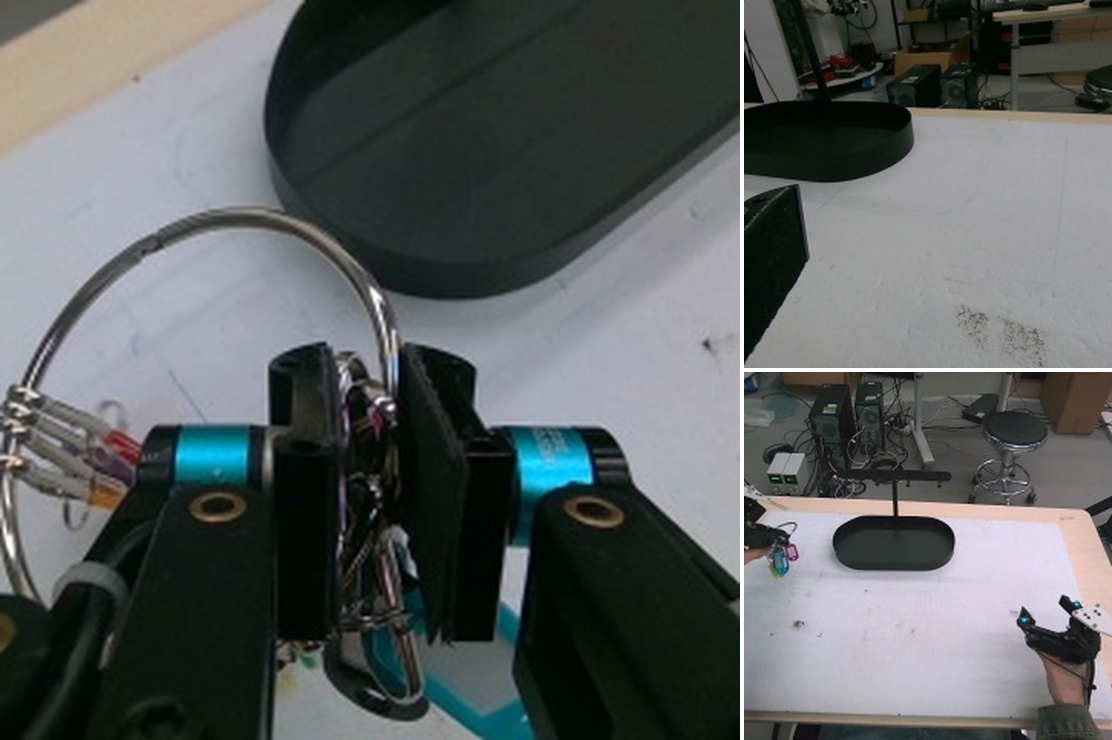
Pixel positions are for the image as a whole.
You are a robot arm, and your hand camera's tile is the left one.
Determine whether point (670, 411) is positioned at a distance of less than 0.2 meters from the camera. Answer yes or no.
No
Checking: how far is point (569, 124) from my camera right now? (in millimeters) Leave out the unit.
298
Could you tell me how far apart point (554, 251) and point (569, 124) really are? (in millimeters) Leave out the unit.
82
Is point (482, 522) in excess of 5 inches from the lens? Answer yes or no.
No
